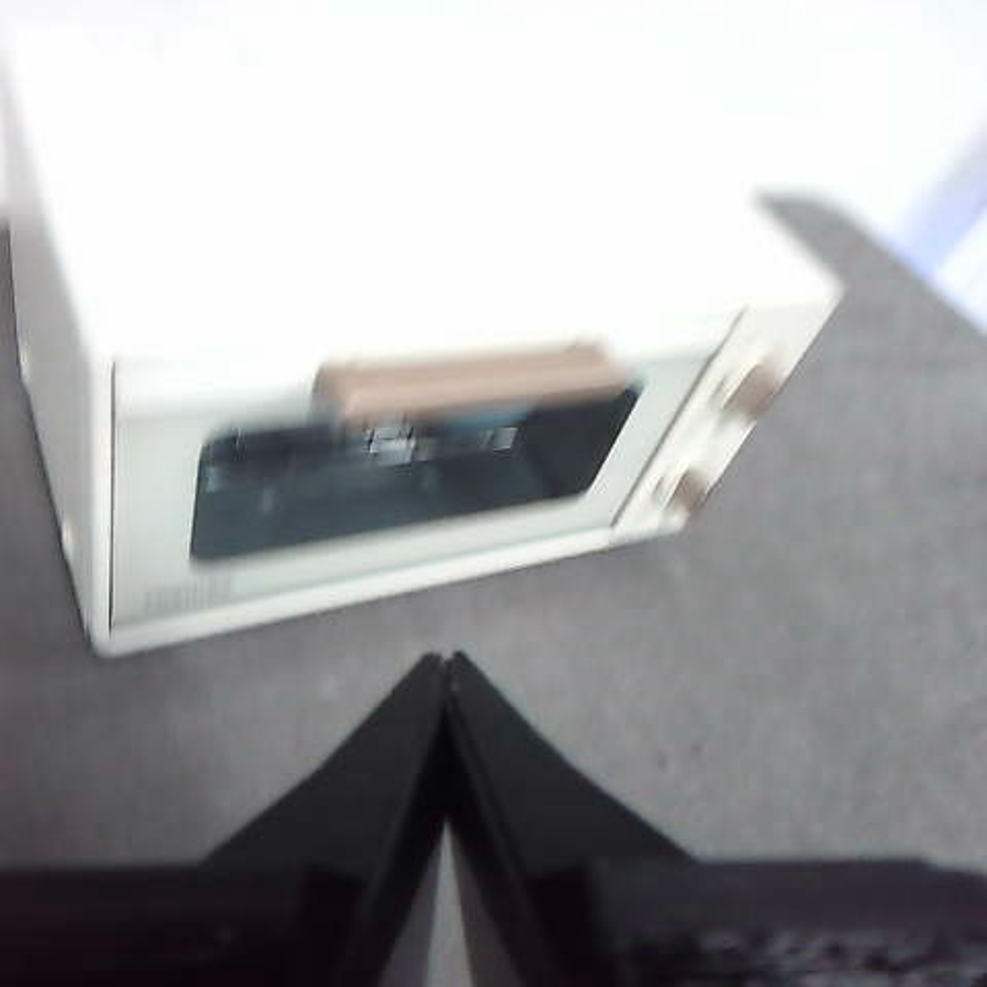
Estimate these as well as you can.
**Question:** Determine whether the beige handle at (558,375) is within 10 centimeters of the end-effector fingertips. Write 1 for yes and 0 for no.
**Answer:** 0

